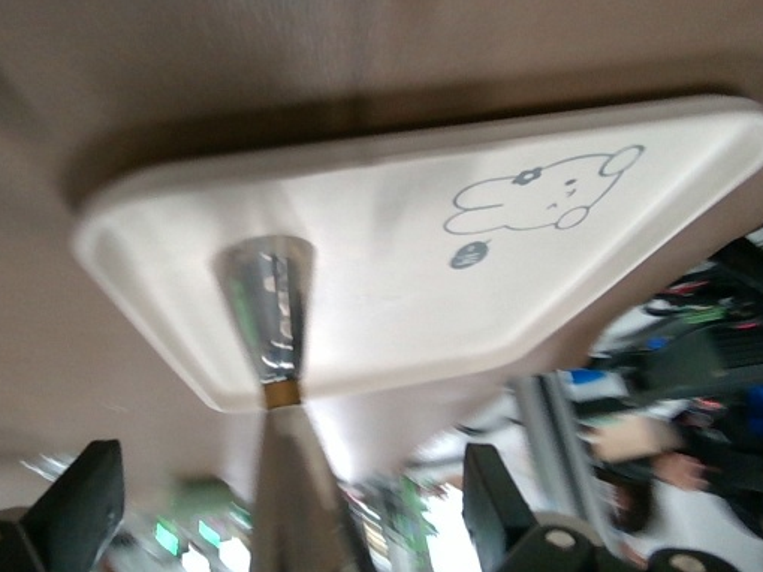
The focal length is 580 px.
**Give the distance from the end effector fingertips to the silver metal jigger at (310, 551). Roughly is fine.**
20mm

